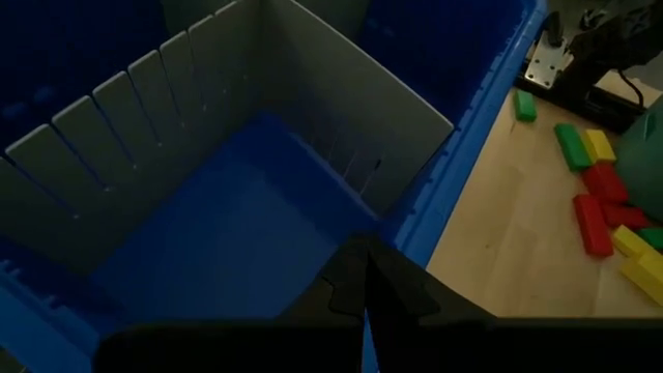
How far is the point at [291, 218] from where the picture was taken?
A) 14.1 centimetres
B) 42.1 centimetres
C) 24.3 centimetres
B) 42.1 centimetres

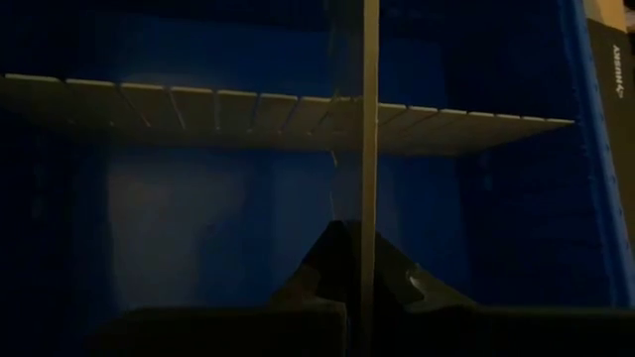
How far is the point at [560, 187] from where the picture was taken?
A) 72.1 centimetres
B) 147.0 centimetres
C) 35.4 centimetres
C) 35.4 centimetres

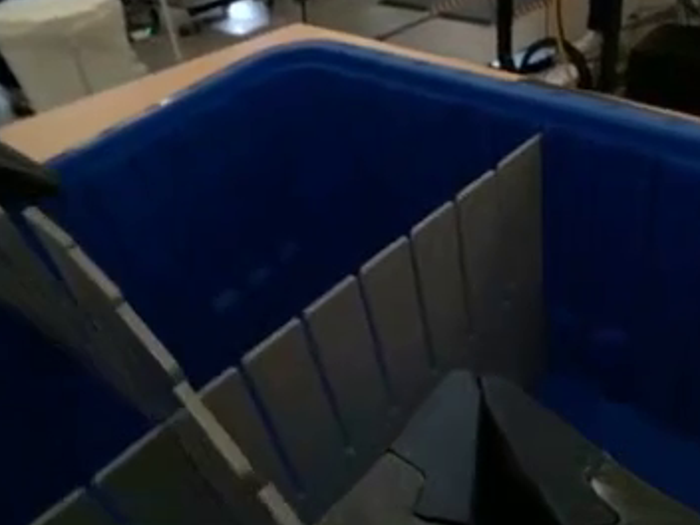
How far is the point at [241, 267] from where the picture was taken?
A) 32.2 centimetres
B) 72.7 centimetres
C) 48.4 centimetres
C) 48.4 centimetres

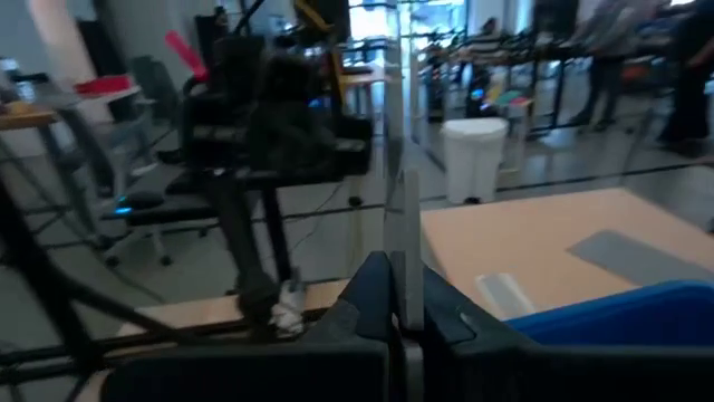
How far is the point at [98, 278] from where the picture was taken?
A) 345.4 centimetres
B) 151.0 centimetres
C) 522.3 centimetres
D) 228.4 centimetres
D) 228.4 centimetres

